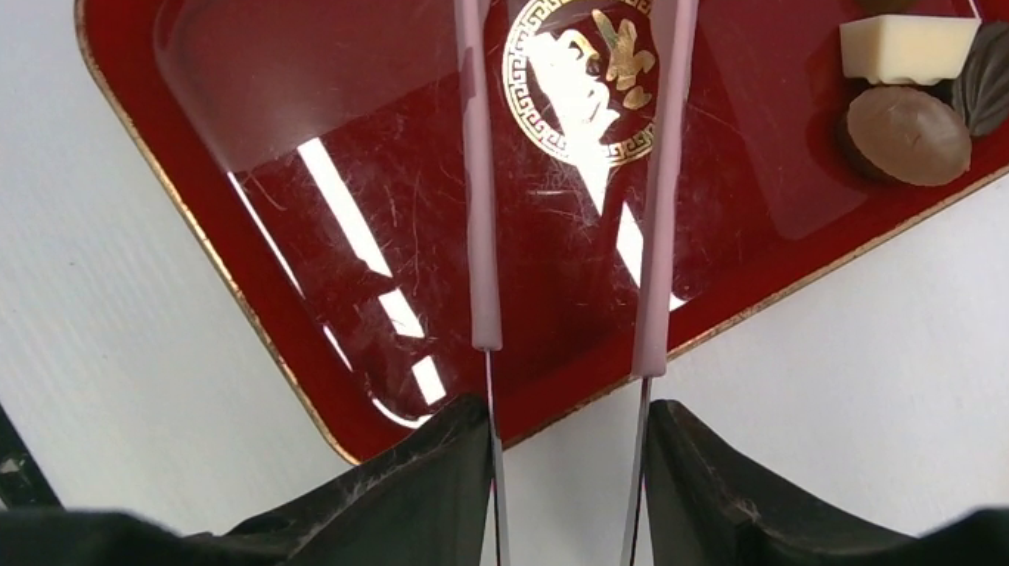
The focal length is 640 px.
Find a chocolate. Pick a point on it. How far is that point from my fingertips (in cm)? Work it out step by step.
Where the fingertips would meet: at (567, 407), depth: about 14.9 cm
Chocolate: at (906, 140), depth: about 17.7 cm
Forward = object depth - fingertip depth = 17.7 - 14.9 = 2.8 cm
Right of the fingertips: about 9.5 cm
Down from the fingertips: about -7.1 cm
Straight-line distance = sqrt(forward^2 + right^2 + down^2) = sqrt(2.8^2 + 9.5^2 + (-7.1)^2) = 12.2 cm
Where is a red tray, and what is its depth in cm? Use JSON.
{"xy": [307, 62], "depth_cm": 18.2}
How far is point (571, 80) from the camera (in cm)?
18.7
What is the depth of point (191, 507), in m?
0.202
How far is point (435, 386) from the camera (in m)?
0.198
